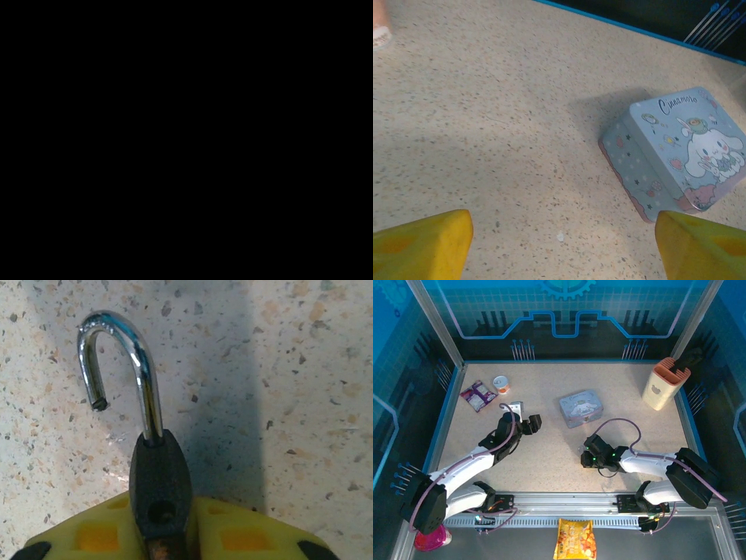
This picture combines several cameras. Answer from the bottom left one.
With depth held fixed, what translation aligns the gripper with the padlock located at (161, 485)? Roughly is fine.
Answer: Jog 0 centimetres left and 2 centimetres up.
